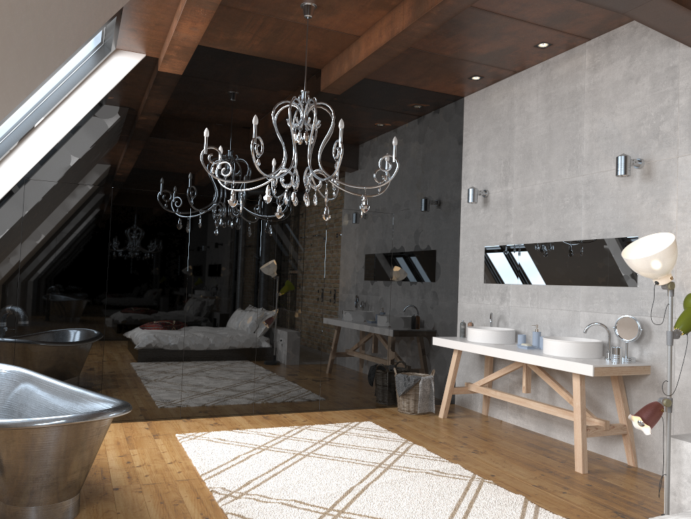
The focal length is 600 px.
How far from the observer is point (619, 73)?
15.4ft

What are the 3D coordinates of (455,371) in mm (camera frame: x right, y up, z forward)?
(1047, -1066, 5714)

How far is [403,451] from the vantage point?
4515 millimetres

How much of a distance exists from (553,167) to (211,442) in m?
3.69

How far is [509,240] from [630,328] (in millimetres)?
1663

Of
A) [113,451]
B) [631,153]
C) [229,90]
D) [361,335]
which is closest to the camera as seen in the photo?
[113,451]

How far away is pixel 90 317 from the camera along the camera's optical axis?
501 cm

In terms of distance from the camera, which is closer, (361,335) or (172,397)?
(172,397)

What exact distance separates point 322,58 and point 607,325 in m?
3.44

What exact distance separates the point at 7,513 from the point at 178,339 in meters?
2.44

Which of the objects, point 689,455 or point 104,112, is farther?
point 104,112

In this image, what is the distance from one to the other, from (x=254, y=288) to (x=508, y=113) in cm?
301

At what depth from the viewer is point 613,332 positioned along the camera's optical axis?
15.2 ft

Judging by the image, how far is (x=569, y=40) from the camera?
5007 millimetres

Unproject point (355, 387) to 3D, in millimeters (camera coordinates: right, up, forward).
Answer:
(105, -1283, 6005)

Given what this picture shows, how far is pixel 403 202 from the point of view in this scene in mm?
6275

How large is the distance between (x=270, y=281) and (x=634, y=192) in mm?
3188

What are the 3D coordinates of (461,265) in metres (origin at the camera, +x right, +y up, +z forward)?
(1.26, -0.06, 6.49)

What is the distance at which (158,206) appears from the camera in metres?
5.26

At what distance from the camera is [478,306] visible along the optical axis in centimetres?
620

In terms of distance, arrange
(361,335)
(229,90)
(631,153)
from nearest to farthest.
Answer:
(631,153)
(229,90)
(361,335)

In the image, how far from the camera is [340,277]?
5958 mm

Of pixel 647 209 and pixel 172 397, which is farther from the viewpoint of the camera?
pixel 172 397
